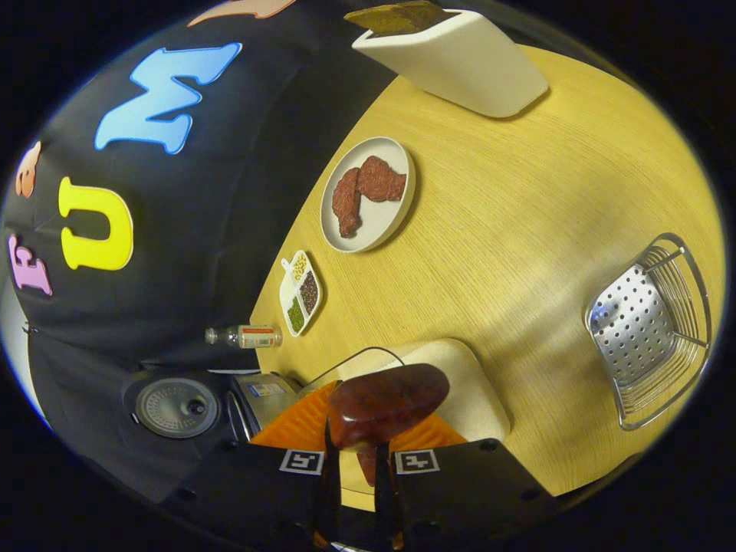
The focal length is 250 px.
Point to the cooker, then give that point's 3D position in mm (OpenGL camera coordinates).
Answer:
(252,392), at (-196, -228, -346)

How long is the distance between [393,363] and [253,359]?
3.574 ft

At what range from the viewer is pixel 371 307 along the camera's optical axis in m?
0.345

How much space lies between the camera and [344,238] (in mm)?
390

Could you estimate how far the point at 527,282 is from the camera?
0.190 m

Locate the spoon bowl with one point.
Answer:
(386, 402)

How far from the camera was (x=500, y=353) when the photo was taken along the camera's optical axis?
0.199 metres

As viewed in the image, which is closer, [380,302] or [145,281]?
[380,302]

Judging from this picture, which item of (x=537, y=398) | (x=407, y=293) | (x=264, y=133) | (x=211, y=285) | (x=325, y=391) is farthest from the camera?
(x=211, y=285)

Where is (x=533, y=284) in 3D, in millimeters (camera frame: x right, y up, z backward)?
(148, -8, -184)

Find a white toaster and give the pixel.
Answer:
(451, 54)

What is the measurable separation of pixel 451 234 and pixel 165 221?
681mm

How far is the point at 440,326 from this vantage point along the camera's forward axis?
10.12 inches

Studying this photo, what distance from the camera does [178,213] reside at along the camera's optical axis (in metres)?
0.488

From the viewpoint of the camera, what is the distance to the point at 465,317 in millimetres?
236

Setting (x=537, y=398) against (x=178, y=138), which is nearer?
(x=537, y=398)

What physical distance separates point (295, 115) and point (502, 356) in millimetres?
650

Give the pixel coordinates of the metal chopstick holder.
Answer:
(647,330)

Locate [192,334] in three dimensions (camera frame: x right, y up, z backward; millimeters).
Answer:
(-706, -267, -789)

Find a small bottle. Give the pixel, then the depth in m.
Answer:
[244, 336], 0.505 m

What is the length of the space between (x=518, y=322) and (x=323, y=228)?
34.4cm

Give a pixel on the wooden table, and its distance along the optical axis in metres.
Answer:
(555, 192), 0.167 metres

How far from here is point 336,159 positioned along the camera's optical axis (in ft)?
1.561
